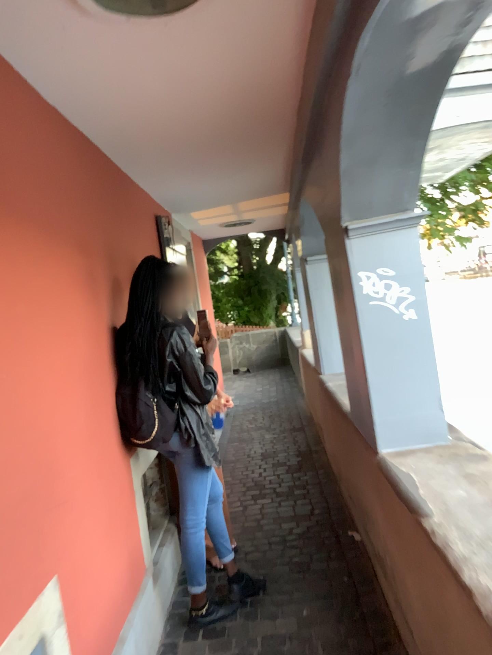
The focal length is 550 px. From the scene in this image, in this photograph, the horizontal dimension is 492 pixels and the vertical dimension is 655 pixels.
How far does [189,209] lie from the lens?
462 centimetres

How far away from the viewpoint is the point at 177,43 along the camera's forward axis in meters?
1.67

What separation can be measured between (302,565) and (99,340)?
1594 mm

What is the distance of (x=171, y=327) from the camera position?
2.25 meters

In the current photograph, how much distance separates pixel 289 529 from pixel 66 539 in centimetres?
193

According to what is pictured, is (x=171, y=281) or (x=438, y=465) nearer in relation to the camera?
(x=438, y=465)

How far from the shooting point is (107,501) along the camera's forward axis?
1.99 meters

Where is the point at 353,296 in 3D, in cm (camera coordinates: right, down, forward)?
(42, -9, 211)

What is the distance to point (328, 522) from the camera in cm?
329

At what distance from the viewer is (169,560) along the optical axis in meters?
2.81

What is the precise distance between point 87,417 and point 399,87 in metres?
1.44

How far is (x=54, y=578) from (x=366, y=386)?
128cm

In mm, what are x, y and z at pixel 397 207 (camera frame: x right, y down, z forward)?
(573, -426, 2070)

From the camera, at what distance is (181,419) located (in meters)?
2.29

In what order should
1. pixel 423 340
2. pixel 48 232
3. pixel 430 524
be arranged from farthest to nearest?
1. pixel 423 340
2. pixel 48 232
3. pixel 430 524

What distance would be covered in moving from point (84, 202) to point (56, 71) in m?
0.54

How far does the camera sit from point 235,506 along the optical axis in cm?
368

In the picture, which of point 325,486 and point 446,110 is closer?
point 446,110

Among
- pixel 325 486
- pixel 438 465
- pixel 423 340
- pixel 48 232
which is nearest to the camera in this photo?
pixel 48 232

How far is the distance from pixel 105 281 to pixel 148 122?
69 centimetres

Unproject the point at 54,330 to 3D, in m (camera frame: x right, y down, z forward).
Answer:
(-0.58, 0.03, 1.68)

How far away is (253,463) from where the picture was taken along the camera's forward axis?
462 cm
